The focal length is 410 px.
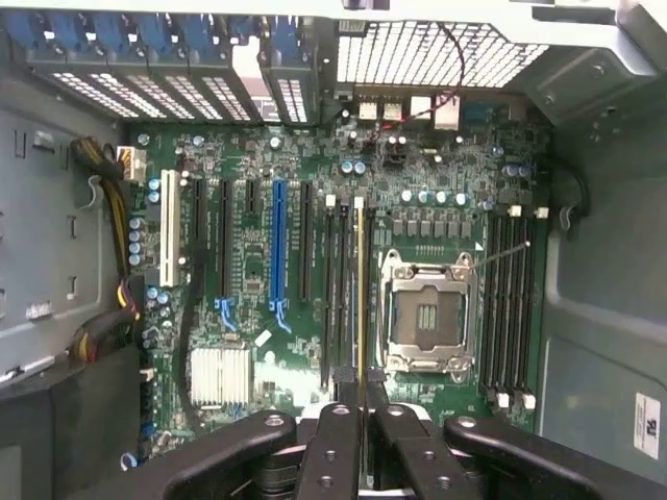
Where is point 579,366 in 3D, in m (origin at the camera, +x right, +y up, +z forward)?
(0.169, -0.076, 0.278)

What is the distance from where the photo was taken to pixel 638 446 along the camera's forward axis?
8.81 inches

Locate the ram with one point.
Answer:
(361, 292)

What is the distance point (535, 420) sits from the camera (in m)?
0.328

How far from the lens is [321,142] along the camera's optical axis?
316mm

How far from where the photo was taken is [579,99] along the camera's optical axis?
0.752 ft

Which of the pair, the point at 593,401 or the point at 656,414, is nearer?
the point at 656,414

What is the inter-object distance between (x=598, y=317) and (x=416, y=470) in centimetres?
24.1

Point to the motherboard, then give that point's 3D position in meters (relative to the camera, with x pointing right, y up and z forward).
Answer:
(250,272), at (-0.064, -0.014, 0.321)

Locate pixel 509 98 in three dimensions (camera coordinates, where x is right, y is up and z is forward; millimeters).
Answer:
(126, 112, 290)

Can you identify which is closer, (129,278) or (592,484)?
(592,484)

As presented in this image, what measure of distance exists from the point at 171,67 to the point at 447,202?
21.1 centimetres

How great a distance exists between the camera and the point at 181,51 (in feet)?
0.664

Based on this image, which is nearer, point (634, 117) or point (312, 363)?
point (634, 117)

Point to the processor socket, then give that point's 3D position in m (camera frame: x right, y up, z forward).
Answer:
[425,319], at (0.073, -0.050, 0.321)

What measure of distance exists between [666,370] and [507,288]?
122 millimetres

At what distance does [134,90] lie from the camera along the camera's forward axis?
0.791 ft

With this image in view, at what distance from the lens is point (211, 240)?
319mm

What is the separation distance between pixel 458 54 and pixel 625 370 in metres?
0.205

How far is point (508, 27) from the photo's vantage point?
0.175 metres

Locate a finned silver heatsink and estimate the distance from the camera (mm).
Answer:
(221, 374), 319 mm
